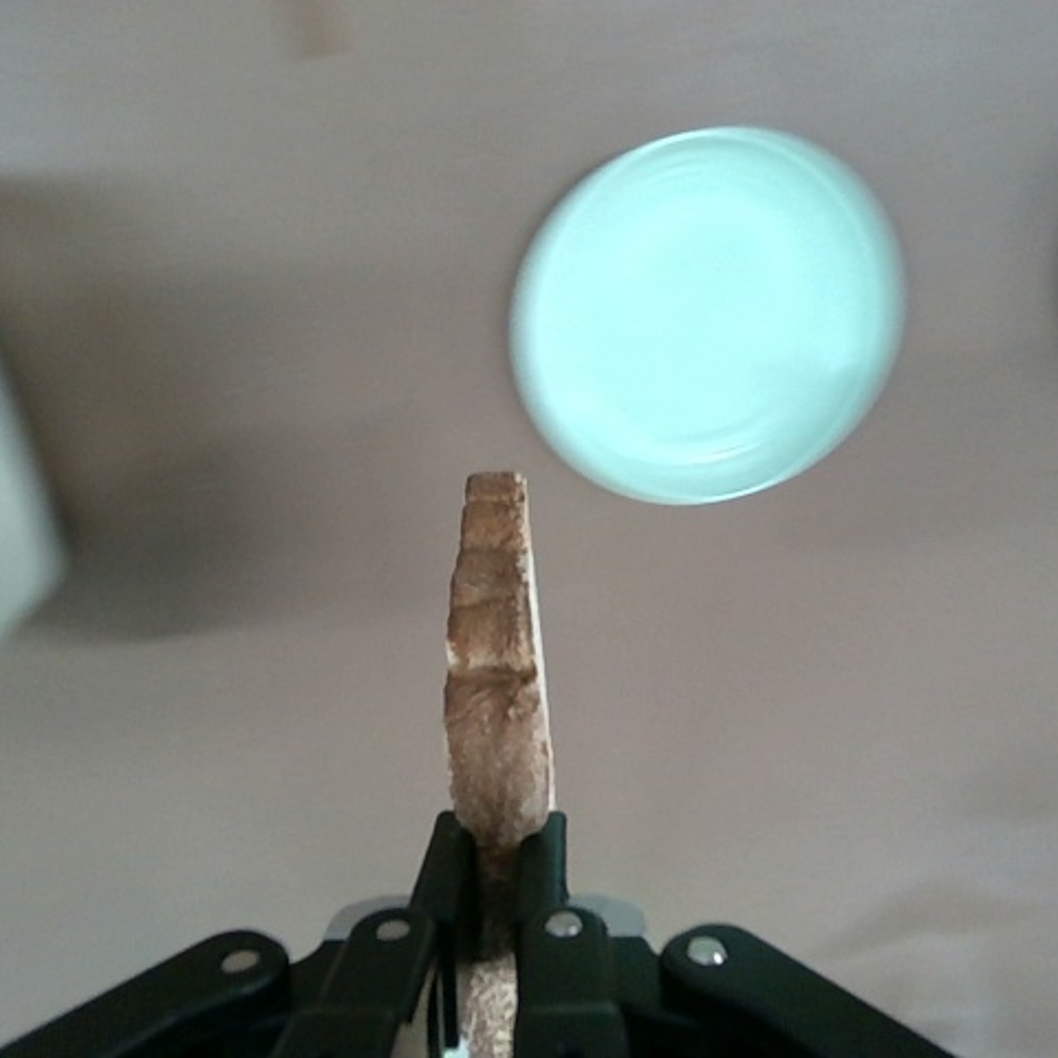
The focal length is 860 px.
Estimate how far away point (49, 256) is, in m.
0.448
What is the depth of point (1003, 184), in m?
0.457
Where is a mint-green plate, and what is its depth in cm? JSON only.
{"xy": [708, 320], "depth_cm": 47.6}
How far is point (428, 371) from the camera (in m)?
0.486
